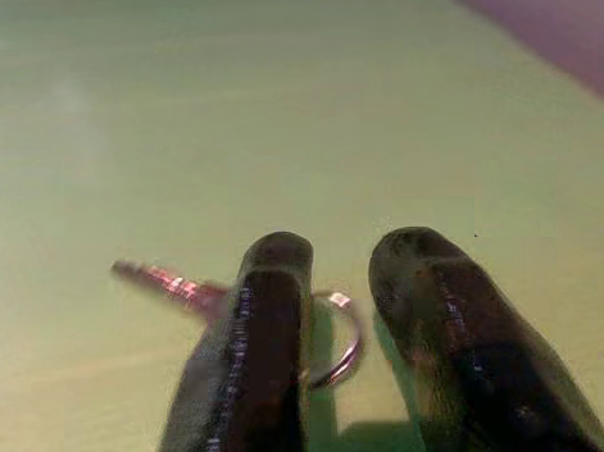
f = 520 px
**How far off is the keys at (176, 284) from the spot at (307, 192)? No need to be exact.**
5 centimetres

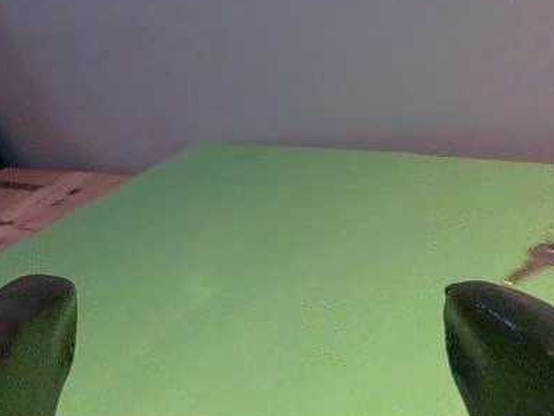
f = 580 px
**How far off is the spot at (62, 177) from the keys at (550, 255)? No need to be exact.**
66 centimetres

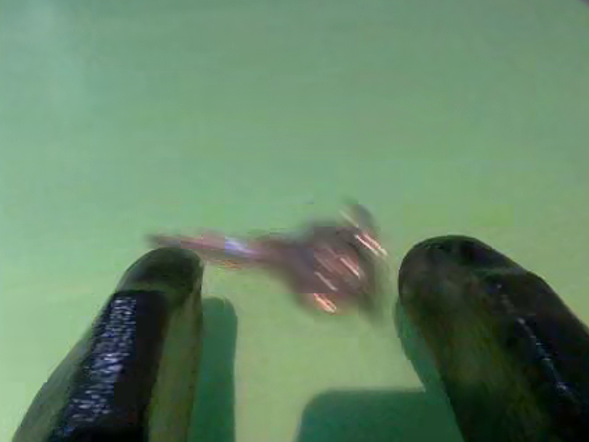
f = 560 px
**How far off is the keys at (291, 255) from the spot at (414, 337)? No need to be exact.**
3 centimetres

